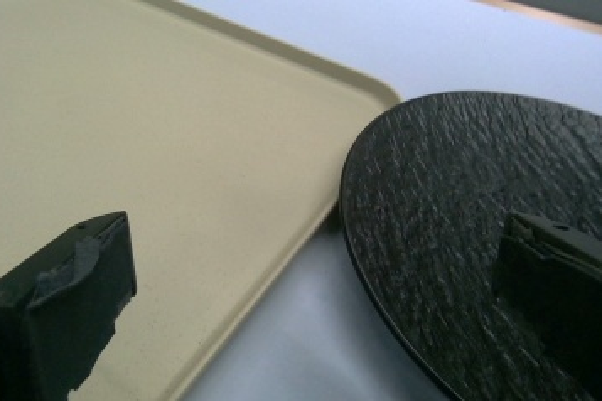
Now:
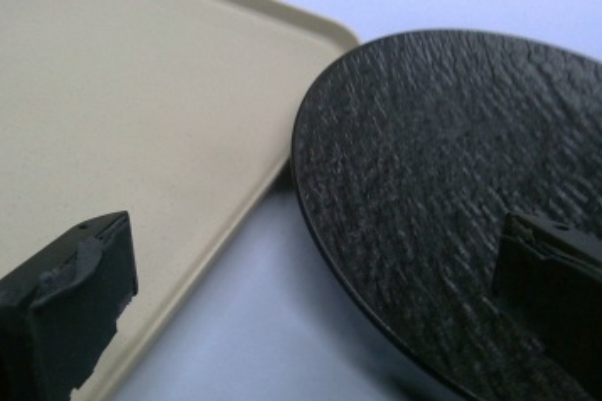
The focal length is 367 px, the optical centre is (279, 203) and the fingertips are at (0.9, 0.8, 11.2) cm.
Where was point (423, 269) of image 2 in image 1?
[463, 316]
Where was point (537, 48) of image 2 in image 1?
[570, 112]
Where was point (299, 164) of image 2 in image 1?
[347, 209]
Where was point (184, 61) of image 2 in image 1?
[239, 108]
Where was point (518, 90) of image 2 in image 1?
[552, 150]
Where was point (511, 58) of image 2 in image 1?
[545, 120]
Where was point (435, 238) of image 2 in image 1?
[474, 287]
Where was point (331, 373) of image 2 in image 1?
out of view
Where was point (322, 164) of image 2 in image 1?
[368, 210]
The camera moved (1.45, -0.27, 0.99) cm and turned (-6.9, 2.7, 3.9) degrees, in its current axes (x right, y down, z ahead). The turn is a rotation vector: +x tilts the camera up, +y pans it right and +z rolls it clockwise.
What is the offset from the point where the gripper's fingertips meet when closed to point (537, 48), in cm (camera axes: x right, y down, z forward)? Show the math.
Match in image 1: (570, 112)
Lens distortion: small, but the parallax is too slight for a reliable depth
Depth by eye ≈ 21.5 cm
Right of the camera = (x - centre x) * depth / focal length = (537 - 279) * 21.5 / 367 = 15.1 cm
Down from the camera = (y - centre y) * depth / focal length = (48 - 203) * 21.5 / 367 = -9.1 cm
From the fingertips = (right, down, depth) - fingertips = (15.1, -9.1, 21.5) - (0.9, 0.8, 11.2) = (14.2, -9.9, 10.3) cm
Between the fingers? no
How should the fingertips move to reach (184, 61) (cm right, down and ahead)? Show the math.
Match in image 1: (239, 108)
Lens distortion: small
Without the rotation = (239, 108) rotated by (6.9, -2.7, -3.9) degrees = (211, 62)
Shift in x = 211 - 184 = 27 px
Pixels from centre = 211 - 279 = -68 px
Depth = (focal length * move right - pixels from centre * move ahead) / shift = (367 * 1.45 - (-68) * 0.99) / 27 = (532.15 - (-67.32)) / 27 = 599.47 / 27 = 22.2 cm
Right of the camera = (x - centre x) * depth / focal length = (184 - 279) * 22.2 / 367 = -5.7 cm
Down from the camera = (y - centre y) * depth / focal length = (61 - 203) * 22.2 / 367 = -8.6 cm
From the fingertips = (right, down, depth) - fingertips = (-5.7, -8.6, 22.2) - (0.9, 0.8, 11.2) = (-6.6, -9.4, 11.0) cm
Between the fingers? no
